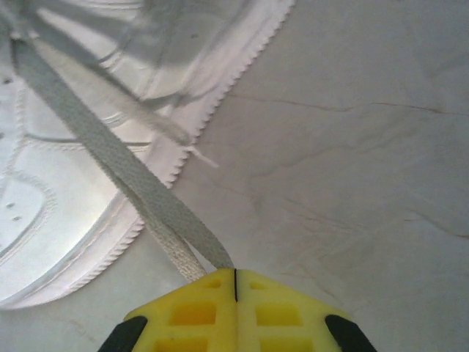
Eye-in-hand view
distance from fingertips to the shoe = 9.5 centimetres
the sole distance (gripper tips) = 9.5 centimetres
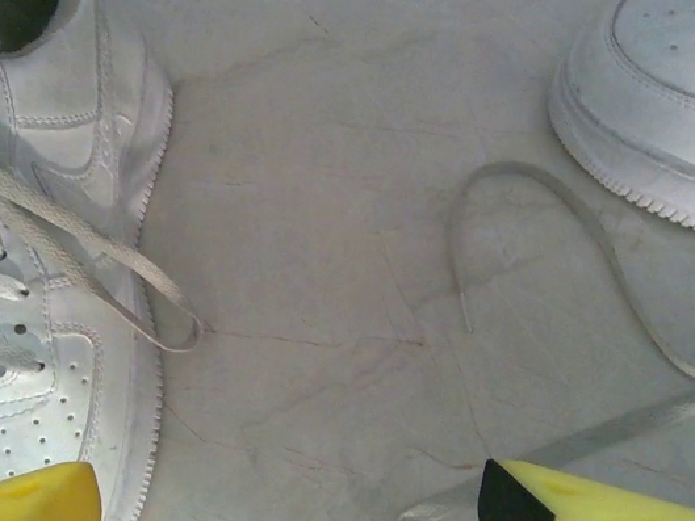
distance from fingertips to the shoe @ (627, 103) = 21.6 centimetres
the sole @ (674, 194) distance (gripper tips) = 22.0 centimetres
